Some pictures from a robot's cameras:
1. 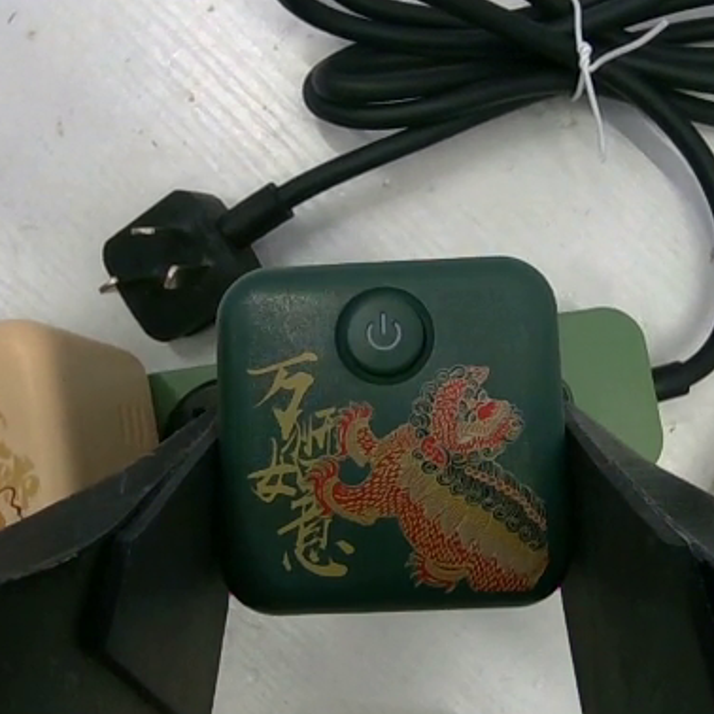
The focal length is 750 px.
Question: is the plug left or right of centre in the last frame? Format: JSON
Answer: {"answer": "left"}

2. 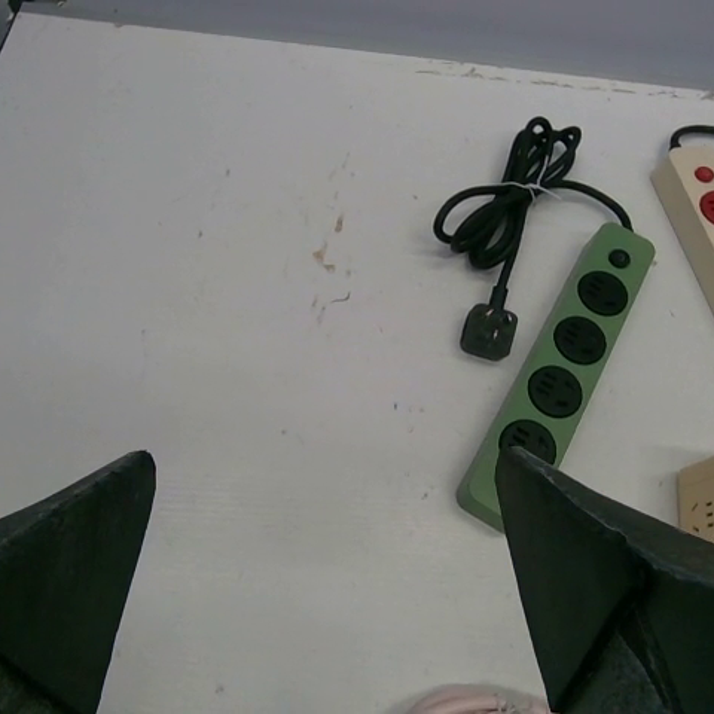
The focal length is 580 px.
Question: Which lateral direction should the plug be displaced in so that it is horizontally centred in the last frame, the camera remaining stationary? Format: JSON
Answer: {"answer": "left"}

